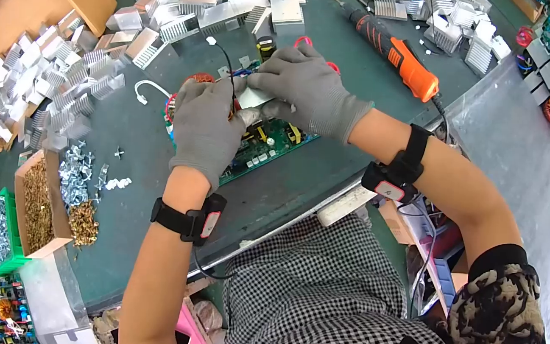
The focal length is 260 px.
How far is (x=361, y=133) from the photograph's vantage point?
0.269 m

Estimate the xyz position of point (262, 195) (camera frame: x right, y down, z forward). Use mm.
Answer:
(-17, 33, 372)

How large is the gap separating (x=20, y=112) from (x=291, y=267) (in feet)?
2.767

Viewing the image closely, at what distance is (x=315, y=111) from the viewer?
0.272 metres

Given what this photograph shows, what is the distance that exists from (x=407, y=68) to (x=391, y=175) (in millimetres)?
193

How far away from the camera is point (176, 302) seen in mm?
248

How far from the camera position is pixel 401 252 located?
103.4 cm

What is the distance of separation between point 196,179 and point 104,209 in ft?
0.860

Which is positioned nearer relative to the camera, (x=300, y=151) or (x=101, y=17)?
(x=300, y=151)

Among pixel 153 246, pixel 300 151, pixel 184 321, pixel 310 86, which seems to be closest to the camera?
pixel 153 246

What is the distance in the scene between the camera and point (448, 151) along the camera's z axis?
242 millimetres

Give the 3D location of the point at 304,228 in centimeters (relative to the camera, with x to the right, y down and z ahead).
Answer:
(6.7, 12.6, 57.1)

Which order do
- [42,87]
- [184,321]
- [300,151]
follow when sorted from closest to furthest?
[300,151] → [42,87] → [184,321]

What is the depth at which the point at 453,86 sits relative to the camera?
1.293 ft

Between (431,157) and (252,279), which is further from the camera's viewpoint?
(252,279)

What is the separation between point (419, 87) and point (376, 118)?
6.29 inches

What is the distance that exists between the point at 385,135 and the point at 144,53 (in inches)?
16.28

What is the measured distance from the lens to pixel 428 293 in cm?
87.5

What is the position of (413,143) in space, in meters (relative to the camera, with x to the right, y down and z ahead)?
(0.151, -0.029, 0.253)

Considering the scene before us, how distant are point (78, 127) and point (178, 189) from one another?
35.6 centimetres

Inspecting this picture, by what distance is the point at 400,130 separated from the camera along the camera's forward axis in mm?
264

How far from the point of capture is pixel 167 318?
23.2cm

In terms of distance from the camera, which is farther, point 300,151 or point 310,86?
point 300,151
